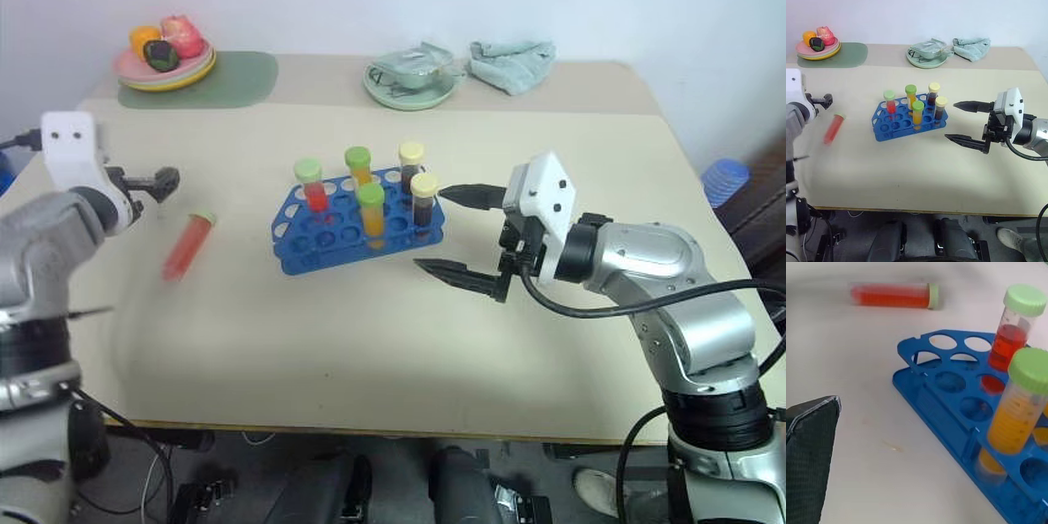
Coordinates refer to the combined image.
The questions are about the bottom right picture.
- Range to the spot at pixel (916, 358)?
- 35.4 cm or so.
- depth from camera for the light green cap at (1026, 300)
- That's 27.7 cm.
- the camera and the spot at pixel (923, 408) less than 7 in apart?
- Nope
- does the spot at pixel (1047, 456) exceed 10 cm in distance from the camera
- Yep
